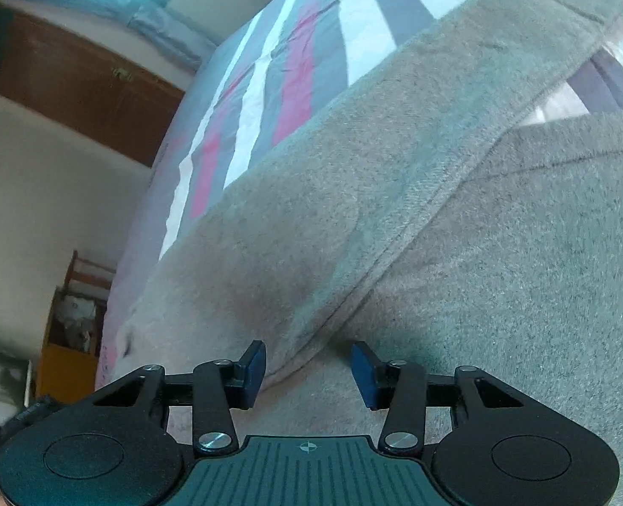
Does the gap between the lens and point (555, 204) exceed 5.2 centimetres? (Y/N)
Y
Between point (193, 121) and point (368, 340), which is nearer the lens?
point (368, 340)
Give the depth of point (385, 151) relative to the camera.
15.5 centimetres
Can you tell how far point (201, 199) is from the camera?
38.9 centimetres
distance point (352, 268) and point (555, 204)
9.7 centimetres
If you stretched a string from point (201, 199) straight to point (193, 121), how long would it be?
34.4 centimetres
